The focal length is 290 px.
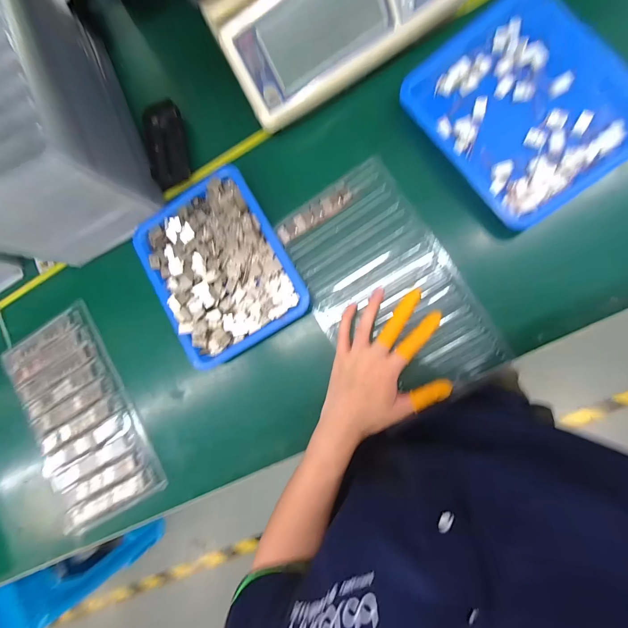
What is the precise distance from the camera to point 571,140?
0.312m

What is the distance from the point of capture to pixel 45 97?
269 millimetres

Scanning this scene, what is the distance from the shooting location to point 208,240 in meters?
0.369

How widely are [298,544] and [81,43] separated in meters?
0.658

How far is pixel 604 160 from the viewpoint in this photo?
0.306 metres

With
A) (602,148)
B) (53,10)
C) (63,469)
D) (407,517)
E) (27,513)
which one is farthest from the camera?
(27,513)

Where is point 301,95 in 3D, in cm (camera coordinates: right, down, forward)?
(-1.5, -26.2, 34.7)

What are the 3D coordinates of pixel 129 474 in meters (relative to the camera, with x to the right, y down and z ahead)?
(-0.257, 0.223, 0.401)

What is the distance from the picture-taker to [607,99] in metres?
0.300

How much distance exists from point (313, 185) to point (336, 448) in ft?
1.027

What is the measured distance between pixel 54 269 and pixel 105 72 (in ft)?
0.958

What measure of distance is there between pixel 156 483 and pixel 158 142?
0.471 metres

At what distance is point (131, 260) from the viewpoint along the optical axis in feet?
1.278

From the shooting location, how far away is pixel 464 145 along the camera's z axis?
1.086 ft

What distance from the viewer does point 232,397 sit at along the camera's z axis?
40.1 centimetres

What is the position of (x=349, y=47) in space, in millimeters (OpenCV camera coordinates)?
(40, -306, 331)

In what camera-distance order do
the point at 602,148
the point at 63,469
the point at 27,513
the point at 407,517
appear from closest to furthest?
the point at 407,517 → the point at 602,148 → the point at 63,469 → the point at 27,513

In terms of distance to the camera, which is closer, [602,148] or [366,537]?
[366,537]

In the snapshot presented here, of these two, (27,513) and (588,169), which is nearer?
(588,169)

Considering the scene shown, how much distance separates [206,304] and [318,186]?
208mm

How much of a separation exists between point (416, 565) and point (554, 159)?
0.404m

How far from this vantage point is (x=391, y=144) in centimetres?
34.2

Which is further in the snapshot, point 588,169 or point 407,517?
point 588,169
